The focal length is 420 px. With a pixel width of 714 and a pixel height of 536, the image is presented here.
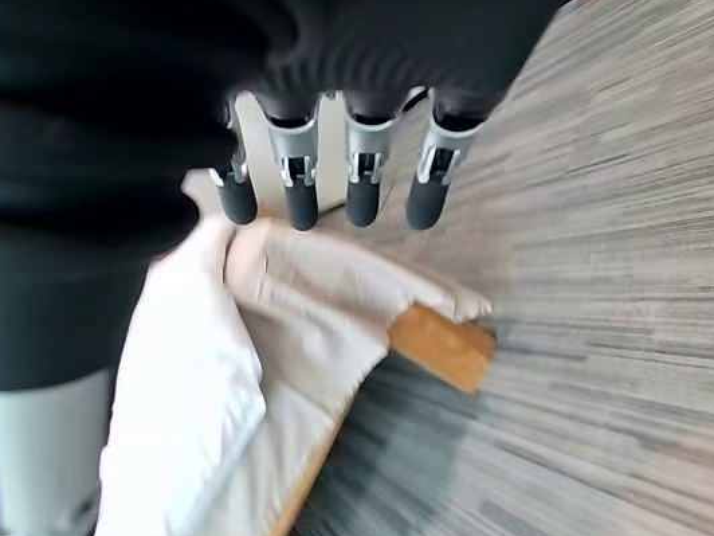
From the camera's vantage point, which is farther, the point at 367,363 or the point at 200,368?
the point at 367,363

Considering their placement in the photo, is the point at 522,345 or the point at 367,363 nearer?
the point at 367,363

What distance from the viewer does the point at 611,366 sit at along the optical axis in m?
0.680

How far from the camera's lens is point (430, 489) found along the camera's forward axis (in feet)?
2.533

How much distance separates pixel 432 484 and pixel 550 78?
103.6cm

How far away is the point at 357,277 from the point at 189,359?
0.986 ft

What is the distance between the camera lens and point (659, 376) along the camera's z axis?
2.052ft

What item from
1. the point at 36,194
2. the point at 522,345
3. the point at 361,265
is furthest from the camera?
the point at 522,345

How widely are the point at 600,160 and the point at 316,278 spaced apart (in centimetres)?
63.2

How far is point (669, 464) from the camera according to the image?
561 millimetres

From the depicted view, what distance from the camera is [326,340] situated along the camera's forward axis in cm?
67.7

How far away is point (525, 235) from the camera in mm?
952

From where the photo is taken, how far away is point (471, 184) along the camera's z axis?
1200 millimetres

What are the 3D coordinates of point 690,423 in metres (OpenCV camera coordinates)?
(0.418, 0.198, 0.570)

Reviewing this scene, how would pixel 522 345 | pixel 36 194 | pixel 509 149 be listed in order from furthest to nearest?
pixel 509 149 > pixel 522 345 > pixel 36 194

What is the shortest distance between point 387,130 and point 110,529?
651mm

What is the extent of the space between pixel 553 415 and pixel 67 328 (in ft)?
2.516

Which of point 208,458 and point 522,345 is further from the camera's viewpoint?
point 522,345

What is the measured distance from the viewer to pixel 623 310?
0.714 meters

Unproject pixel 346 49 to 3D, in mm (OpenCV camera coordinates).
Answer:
(-2, -38, 76)

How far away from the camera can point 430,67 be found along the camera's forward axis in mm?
84

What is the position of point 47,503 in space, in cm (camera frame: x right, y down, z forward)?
(-5.1, 3.9, 6.3)
